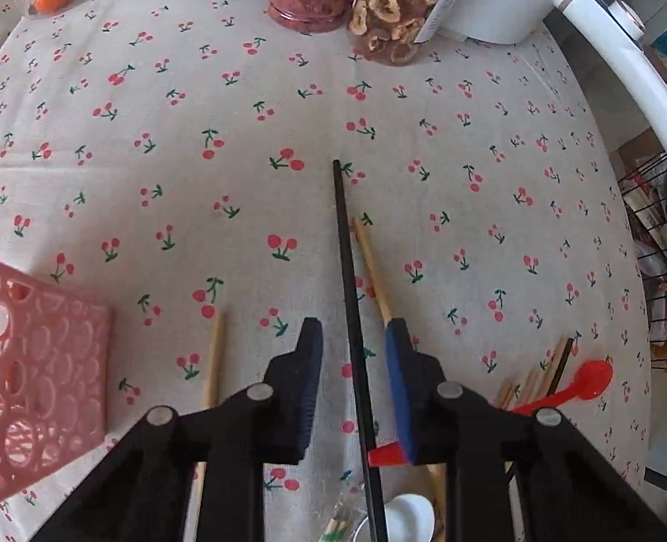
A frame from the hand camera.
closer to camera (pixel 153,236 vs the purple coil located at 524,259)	not in the image
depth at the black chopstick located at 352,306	0.146 meters
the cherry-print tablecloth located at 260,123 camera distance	0.159 meters
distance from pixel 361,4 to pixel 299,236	0.148 meters
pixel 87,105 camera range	0.137 meters
